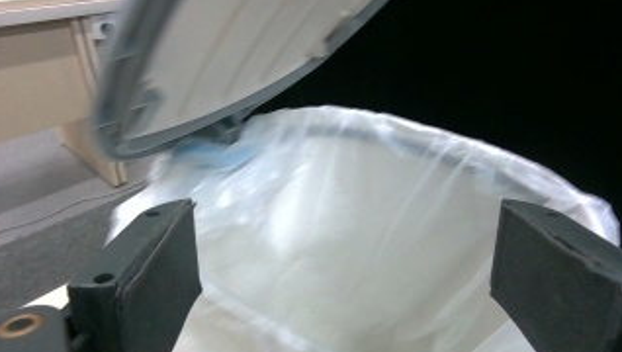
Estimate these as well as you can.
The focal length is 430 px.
measured depth of the thin white bag near (x=366, y=223) = 31 centimeters.
measured depth of the point at (x=263, y=100) = 27 centimeters.
camera distance the point at (x=0, y=130) minus the point at (x=155, y=100) = 117 centimeters.
relative depth the point at (x=55, y=102) wrt the point at (x=182, y=36) = 126 centimeters.
